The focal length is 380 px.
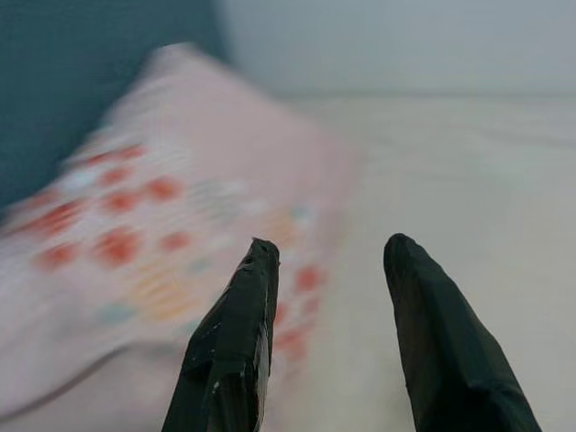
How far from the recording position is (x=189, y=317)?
1.144 feet

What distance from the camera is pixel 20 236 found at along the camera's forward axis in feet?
1.092

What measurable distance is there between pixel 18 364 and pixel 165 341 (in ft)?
0.343

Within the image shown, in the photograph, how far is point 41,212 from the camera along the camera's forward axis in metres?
0.351

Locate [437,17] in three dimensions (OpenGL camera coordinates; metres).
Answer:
(0.325, 0.432, -0.808)

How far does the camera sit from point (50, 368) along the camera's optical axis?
285mm

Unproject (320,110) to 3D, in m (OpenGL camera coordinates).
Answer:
(0.079, 0.254, -0.899)

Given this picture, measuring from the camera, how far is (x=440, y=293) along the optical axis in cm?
7.6

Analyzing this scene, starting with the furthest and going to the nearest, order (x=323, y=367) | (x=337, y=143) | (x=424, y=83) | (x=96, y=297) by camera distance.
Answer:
1. (x=424, y=83)
2. (x=337, y=143)
3. (x=323, y=367)
4. (x=96, y=297)

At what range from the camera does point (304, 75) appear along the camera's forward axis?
923mm

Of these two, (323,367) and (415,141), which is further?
(415,141)

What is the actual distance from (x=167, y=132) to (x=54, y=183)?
0.450ft

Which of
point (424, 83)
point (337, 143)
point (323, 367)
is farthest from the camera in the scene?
point (424, 83)

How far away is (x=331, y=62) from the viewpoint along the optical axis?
893 millimetres

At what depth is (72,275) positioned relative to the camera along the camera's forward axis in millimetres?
315

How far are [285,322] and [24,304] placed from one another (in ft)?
0.865

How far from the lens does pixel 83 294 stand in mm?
310

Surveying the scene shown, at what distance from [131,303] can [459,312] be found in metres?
0.308

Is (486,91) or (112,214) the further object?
(486,91)

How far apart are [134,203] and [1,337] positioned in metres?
0.154

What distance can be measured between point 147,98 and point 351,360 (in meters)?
0.430

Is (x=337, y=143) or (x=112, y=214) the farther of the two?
(x=337, y=143)

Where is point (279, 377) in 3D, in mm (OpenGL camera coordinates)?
(-9, -177, -409)
